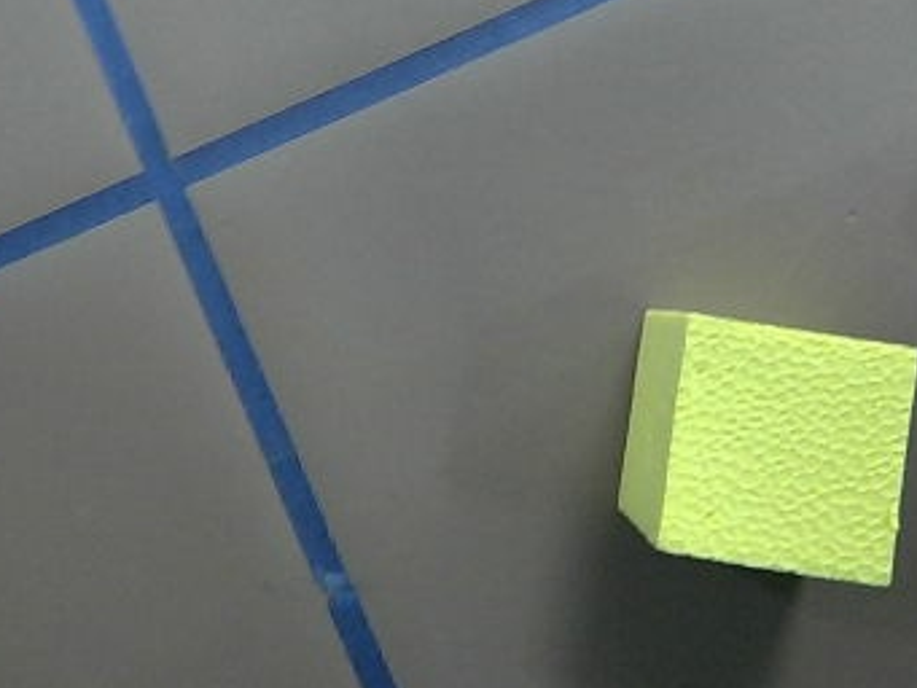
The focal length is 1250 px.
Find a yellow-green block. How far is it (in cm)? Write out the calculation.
Pixel: (765, 442)
Edges: (630, 426), (902, 467)
Span in the image = sqrt((902 - 630)^2 + (467 - 426)^2) = 275 px
True span: about 7.4 cm
Depth = focal length * true span / span in the image = 1250 * 7.4 / 275 = 33.6 cm
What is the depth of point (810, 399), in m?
0.320
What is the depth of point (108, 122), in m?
0.391
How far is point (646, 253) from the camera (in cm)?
38.5
